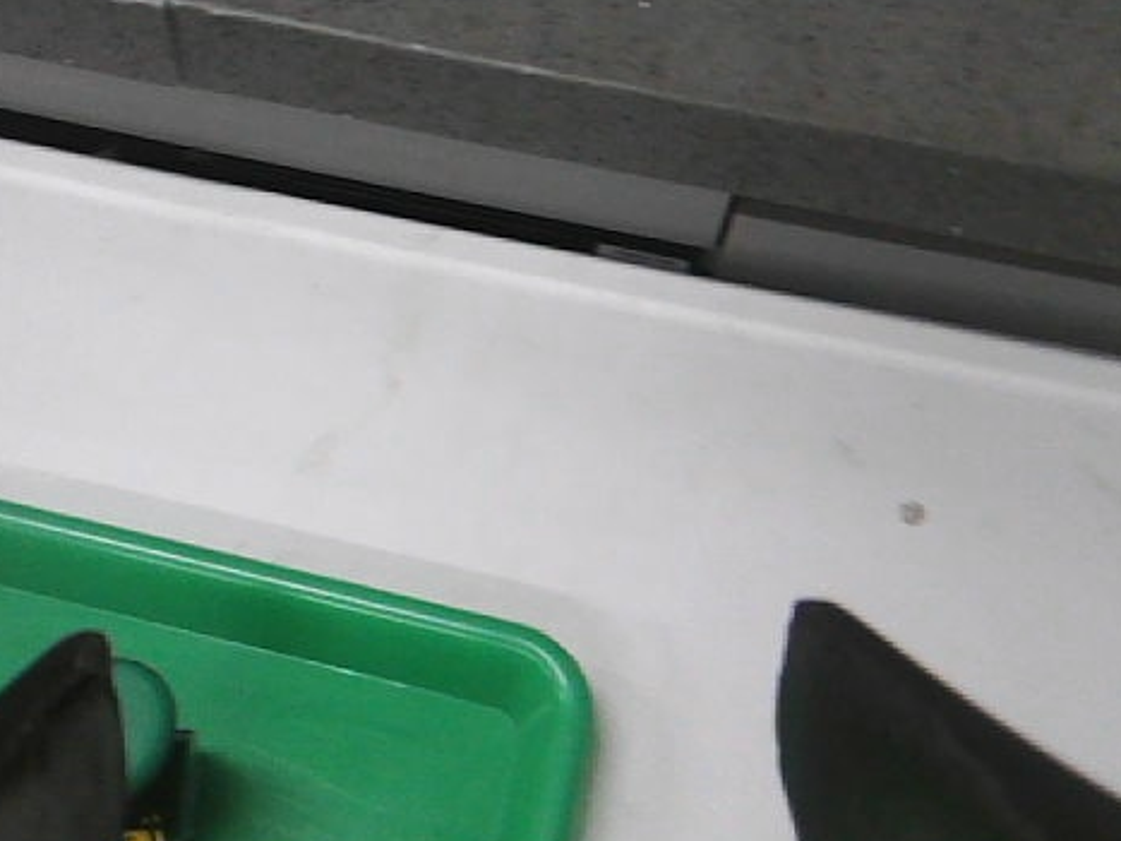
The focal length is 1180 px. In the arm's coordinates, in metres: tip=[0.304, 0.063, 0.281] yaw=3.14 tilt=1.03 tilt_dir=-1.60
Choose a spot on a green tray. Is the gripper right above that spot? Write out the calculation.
Green tray: at (392, 741)
Going straight down, the gripper lands: below the image
Gap right in the image ≈ -0.011 m
Gap up in the image ≈ 0.100 m
Image right, in the arm's axes = (cos(yaw), sin(yaw)) = (cos(3.14), sin(3.14)) = (-1.000, 0.002)
Image up, in the arm's axes = (-sin(yaw), cos(yaw)) = (-0.002, -1.000)
Move = gap right * image right + gap up * image up = -0.011 * (-1.000, 0.002) + 0.100 * (-0.002, -1.000) = (0.011, -0.100) m
New position = tip + move = (0.304, 0.063) + (0.011, -0.100) = (0.315, -0.037) m
Distance to move = sqrt(0.011^2 + (-0.100)^2) = 0.101 m
Lined up (within 0.02 m)? 0.101 >= 0.02, so no
